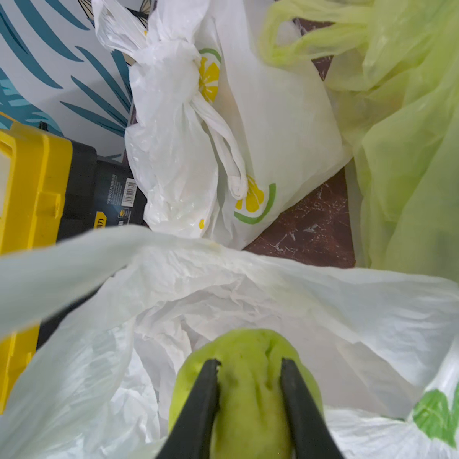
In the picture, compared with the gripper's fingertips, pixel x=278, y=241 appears higher.
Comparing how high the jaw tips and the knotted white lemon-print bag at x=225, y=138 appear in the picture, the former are lower.
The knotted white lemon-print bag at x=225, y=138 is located 7.4in from the end effector's fingertips.
